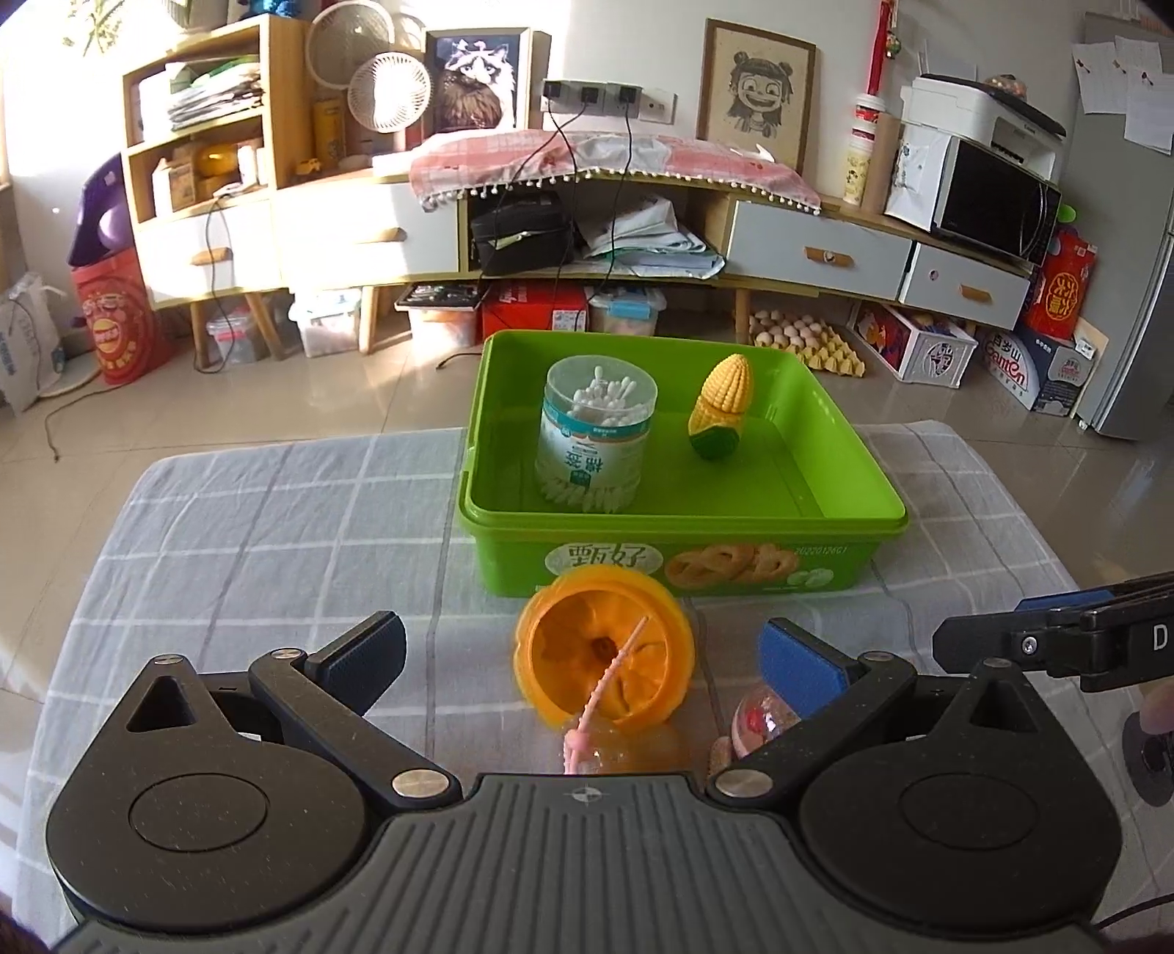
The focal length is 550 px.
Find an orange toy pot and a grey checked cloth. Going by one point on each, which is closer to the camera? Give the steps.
Orange toy pot: at (572, 627), depth ≈ 26.4 cm
Grey checked cloth: at (230, 558), depth ≈ 30.3 cm
Compare the depths: 26.4 < 30.3
Closer to the camera: orange toy pot
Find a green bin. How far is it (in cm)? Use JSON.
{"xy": [679, 534], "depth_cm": 26.4}
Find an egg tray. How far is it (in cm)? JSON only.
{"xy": [808, 339], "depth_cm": 128.5}
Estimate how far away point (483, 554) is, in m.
0.282
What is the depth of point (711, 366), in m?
0.428
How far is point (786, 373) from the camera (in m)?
0.430
